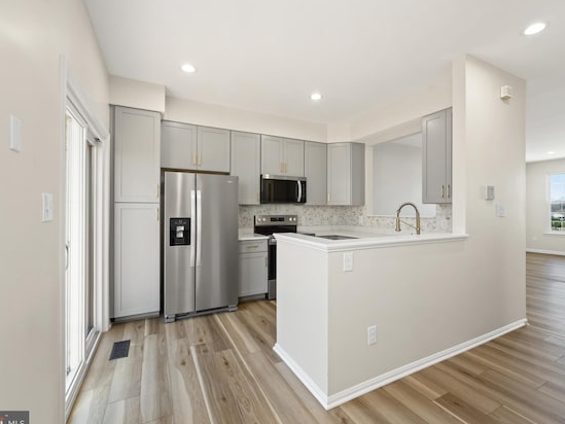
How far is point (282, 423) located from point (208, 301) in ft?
6.25

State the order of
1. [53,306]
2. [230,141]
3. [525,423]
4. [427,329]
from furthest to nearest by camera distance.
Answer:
[230,141] > [427,329] > [525,423] > [53,306]

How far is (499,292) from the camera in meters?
2.67

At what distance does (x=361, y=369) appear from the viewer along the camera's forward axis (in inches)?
73.0

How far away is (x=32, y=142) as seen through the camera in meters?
1.12

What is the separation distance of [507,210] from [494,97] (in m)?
1.15

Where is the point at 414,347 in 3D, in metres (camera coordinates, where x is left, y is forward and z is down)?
(-1.03, 2.09, 1.06)

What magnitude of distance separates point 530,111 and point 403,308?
3.95m

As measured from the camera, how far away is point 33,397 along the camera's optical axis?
3.58 ft

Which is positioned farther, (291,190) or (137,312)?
(291,190)

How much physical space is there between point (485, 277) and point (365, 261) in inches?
60.6

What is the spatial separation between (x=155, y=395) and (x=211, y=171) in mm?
2609

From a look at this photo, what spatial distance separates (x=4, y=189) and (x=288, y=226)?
141 inches

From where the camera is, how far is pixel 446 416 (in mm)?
1619

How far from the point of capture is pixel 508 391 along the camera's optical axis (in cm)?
183

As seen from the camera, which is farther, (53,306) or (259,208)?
(259,208)

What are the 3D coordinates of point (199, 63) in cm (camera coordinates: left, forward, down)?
(81, 269, -145)

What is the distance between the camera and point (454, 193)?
257cm

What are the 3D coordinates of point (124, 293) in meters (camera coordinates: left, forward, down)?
(1.71, 2.96, 0.89)

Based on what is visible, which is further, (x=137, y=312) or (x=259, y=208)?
(x=259, y=208)

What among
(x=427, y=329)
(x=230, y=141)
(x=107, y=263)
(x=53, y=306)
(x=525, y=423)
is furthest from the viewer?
(x=230, y=141)

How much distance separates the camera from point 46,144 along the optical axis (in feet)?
4.16

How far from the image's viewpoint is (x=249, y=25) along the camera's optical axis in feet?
6.98
